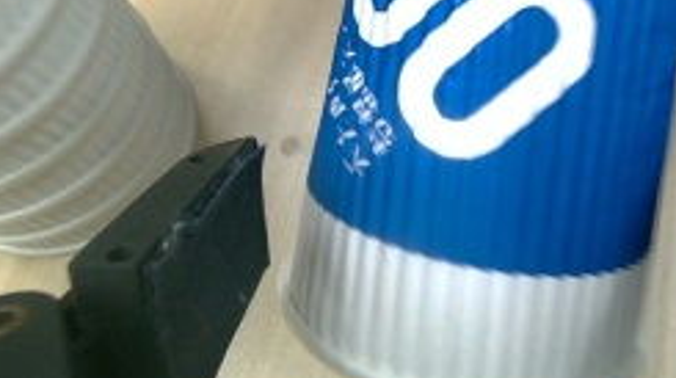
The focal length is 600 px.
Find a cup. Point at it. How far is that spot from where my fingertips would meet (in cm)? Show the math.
Where the fingertips would meet: pixel (481, 172), depth ≈ 11.4 cm
Cup: pixel (464, 277), depth ≈ 8.9 cm
Forward = object depth − fingertip depth = 8.9 − 11.4 = -2.5 cm
Right of the fingertips ≈ -0.5 cm
Down from the fingertips ≈ 1.4 cm
Total distance = √(forward² + right² + down²) = √((-2.5)² + (-0.5)² + 1.4²) = 2.9 cm
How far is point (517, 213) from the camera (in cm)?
8.8
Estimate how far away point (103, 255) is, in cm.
6.5
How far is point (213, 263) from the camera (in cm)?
7.8
